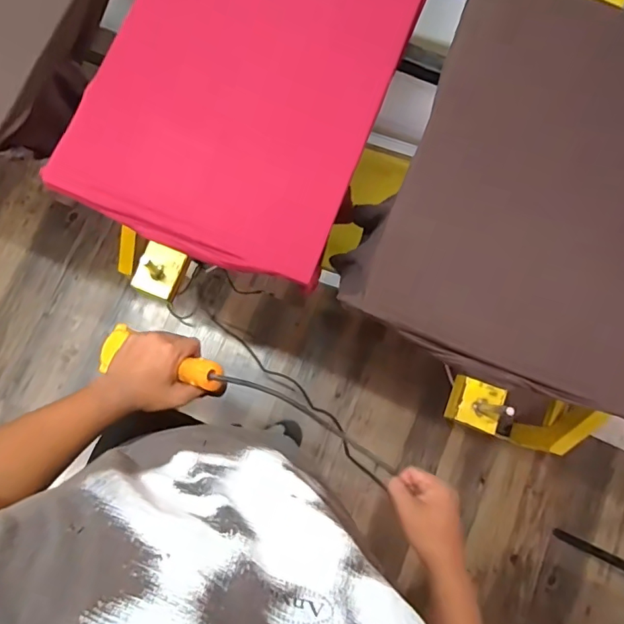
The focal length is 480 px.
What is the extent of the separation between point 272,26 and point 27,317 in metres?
1.179

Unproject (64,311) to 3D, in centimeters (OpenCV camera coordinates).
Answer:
(-77.7, -0.2, 145.2)

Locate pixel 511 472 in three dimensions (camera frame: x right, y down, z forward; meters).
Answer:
(0.580, 0.470, 1.499)

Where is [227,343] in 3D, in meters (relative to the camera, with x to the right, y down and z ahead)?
(-0.267, 0.096, 1.480)

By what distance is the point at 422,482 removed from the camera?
2.101ft

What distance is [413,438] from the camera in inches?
58.72

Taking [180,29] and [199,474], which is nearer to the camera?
[199,474]

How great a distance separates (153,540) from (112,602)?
0.049 m

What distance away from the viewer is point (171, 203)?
26.48 inches

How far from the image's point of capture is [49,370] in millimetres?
1423

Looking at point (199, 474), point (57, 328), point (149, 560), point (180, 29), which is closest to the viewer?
point (149, 560)

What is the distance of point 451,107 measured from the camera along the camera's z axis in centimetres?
72.8

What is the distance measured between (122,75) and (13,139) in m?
0.196

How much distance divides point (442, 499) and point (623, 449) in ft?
4.054

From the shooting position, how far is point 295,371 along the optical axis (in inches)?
59.41

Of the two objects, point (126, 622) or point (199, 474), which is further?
point (199, 474)

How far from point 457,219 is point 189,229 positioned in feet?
1.289

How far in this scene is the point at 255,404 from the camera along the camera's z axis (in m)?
1.464

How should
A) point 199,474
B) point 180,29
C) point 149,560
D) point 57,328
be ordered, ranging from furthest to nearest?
point 57,328 → point 180,29 → point 199,474 → point 149,560

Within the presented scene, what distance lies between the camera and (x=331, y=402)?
4.915 feet

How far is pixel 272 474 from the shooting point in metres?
0.403

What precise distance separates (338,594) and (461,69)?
2.356 feet
